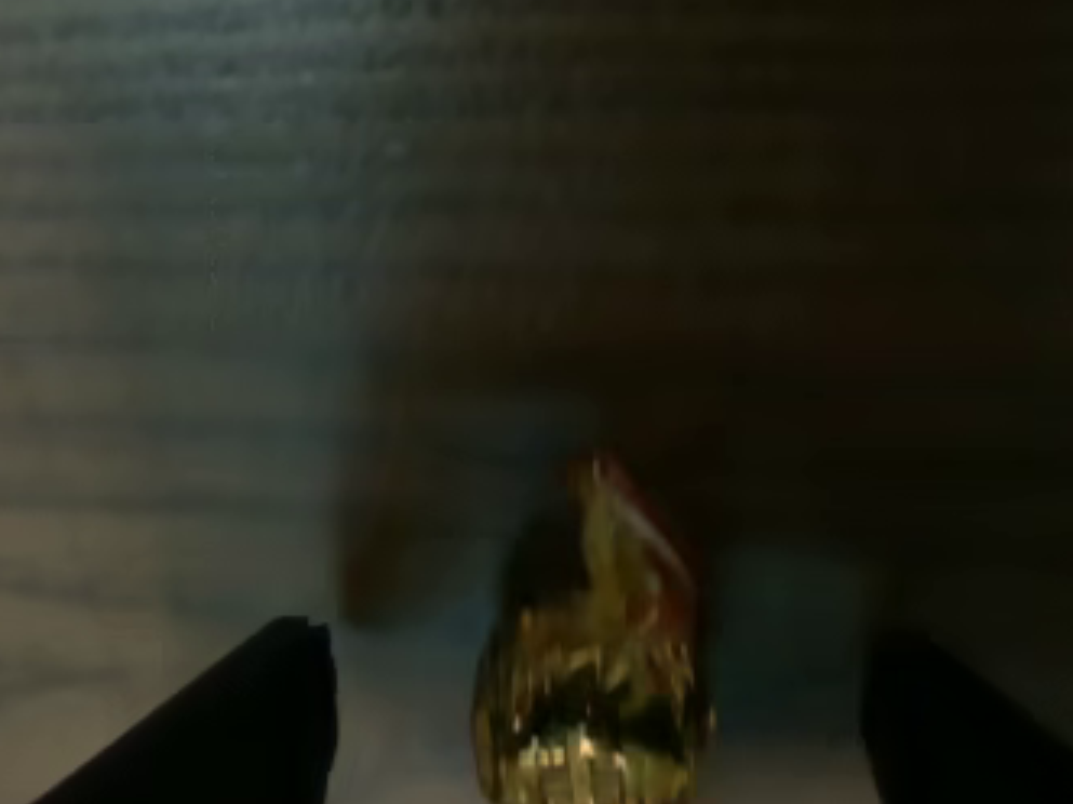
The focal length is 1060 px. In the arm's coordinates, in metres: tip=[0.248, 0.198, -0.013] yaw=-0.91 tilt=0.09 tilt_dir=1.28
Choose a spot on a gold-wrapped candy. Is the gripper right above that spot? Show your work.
Gold-wrapped candy: at (594, 714)
Where the gripper would land: (617, 626)
Gap right in the image: about -0.001 m
Gap up in the image: about 0.004 m
Image right, in the arm's axes = (cos(yaw), sin(yaw)) = (cos(-0.91), sin(-0.91)) = (0.614, -0.790)
Image up, in the arm's axes = (-sin(yaw), cos(yaw)) = (0.790, 0.614)
Move = gap right * image right + gap up * image up = -0.001 * (0.614, -0.790) + 0.004 * (0.790, 0.614) = (0.003, 0.003) m
Goal = tip + move = (0.248, 0.198) + (0.003, 0.003) = (0.251, 0.201) m
Distance to move = sqrt(0.003^2 + 0.003^2) = 0.004 m
Lined up (within 0.02 m)? 0.004 < 0.02, so yes
